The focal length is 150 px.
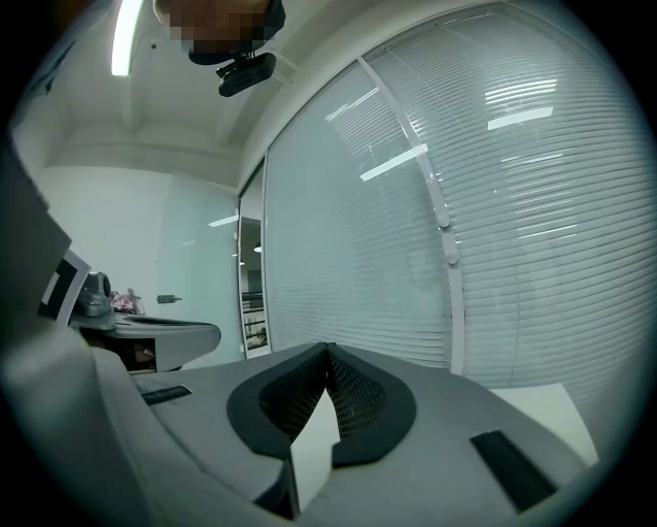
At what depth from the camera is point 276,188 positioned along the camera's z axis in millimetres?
1042

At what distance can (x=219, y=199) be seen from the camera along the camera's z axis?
1666 millimetres

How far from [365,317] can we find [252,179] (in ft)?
6.363

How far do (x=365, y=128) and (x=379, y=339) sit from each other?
850 millimetres

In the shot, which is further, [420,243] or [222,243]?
[222,243]

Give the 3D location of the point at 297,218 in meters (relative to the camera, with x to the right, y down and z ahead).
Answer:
(-0.175, -0.253, 0.838)

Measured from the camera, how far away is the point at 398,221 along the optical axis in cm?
46.2

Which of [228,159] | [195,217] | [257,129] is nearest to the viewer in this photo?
[195,217]

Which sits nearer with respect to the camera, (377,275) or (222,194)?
(377,275)

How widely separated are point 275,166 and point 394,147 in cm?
98.3

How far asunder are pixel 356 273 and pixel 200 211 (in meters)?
1.917

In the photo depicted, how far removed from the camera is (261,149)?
1.375m

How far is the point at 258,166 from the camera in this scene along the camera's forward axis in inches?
57.15

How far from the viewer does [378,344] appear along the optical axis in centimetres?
49.3

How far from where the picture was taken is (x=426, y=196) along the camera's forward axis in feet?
1.300

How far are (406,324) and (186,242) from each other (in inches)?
77.79

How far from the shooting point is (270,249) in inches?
41.17

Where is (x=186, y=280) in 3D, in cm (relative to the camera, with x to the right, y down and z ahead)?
(-142.8, 16.7, 124.5)

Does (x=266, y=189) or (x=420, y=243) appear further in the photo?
(x=266, y=189)

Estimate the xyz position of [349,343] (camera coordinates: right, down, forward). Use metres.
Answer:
(0.083, 0.319, 0.572)

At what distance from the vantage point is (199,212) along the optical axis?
1.435 m

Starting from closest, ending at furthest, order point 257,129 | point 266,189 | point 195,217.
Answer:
1. point 266,189
2. point 195,217
3. point 257,129

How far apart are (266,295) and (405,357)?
0.957 m
